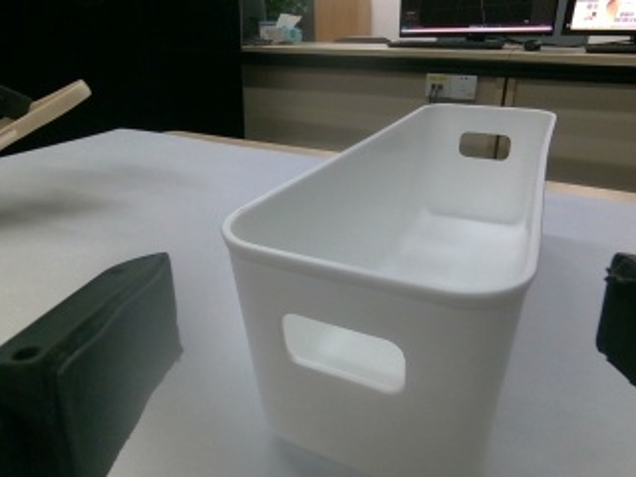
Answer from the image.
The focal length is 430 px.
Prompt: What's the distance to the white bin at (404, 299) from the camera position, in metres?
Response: 0.112 metres

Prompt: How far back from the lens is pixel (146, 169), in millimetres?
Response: 523 millimetres

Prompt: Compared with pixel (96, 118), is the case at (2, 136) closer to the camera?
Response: Yes

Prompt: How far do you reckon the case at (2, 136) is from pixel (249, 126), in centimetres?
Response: 159.0 centimetres

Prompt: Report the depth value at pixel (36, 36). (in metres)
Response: 1.350 metres

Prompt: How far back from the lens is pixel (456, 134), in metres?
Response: 0.347 metres

